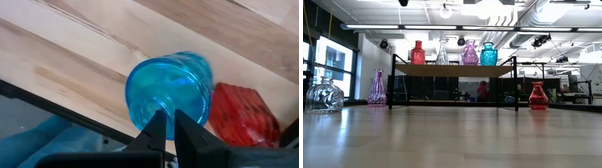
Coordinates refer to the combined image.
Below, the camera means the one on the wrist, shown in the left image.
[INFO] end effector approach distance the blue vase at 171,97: 0.9 cm.
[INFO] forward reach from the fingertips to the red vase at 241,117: 4.8 cm.
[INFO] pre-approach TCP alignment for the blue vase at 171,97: Right: 0.1 cm, up: 1.1 cm.
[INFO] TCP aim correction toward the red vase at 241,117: Right: 7.8 cm, down: 2.8 cm.
